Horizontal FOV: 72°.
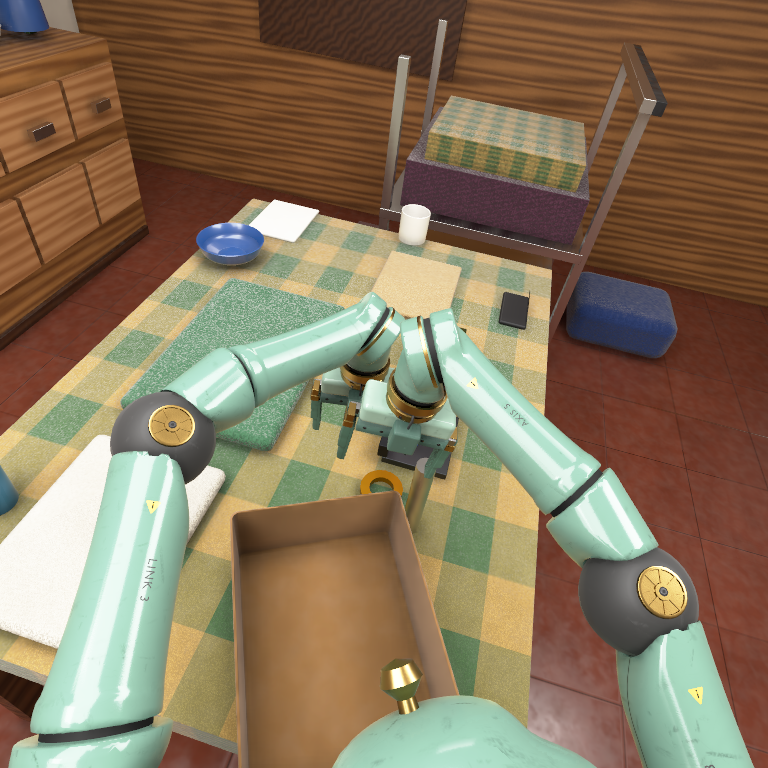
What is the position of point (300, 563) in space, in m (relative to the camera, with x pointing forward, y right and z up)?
(0.859, -0.137, -0.294)

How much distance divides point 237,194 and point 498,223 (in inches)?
80.52

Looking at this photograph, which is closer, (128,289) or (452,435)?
(452,435)

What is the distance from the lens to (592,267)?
3.255 m

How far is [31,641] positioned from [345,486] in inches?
20.37

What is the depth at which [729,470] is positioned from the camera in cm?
218.0

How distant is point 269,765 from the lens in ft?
2.183

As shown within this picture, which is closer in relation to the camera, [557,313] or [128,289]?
[557,313]

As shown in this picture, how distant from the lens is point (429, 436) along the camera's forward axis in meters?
0.622

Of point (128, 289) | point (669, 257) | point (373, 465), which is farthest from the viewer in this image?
point (669, 257)

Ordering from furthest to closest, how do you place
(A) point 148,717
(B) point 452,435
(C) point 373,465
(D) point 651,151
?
(D) point 651,151, (C) point 373,465, (B) point 452,435, (A) point 148,717

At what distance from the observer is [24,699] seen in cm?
120.2

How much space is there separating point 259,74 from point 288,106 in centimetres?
22.3

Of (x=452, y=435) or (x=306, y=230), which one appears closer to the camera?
(x=452, y=435)

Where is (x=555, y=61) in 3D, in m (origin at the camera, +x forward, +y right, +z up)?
(2.613, 0.855, 1.608)

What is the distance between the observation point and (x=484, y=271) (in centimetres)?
158.1

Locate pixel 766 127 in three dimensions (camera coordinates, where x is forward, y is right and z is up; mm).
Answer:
(2571, 1876, 1258)

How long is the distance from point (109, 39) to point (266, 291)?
2861 mm

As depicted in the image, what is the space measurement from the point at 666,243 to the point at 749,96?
0.789 m

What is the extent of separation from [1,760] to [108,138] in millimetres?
2428

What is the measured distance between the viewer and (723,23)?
92.84 inches

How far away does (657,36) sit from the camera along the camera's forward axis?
96.35 inches

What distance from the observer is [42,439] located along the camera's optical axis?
0.976 metres
